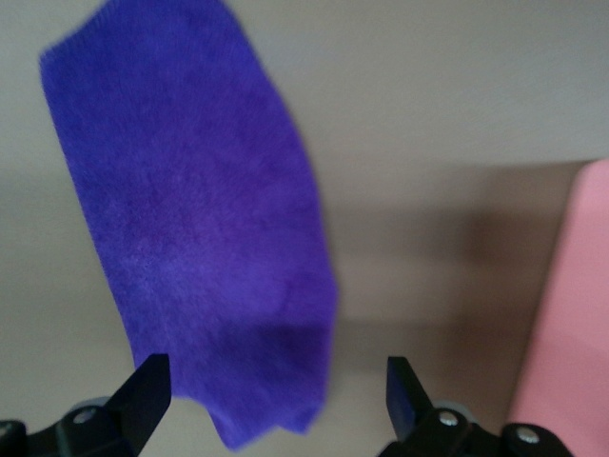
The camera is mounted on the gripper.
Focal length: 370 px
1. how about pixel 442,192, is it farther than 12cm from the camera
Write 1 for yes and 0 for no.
1
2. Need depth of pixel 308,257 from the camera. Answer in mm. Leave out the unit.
217
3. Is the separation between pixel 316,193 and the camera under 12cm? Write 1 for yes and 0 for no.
0
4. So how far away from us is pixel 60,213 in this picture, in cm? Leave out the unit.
22.0
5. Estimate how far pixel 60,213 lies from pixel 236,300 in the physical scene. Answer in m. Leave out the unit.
0.119
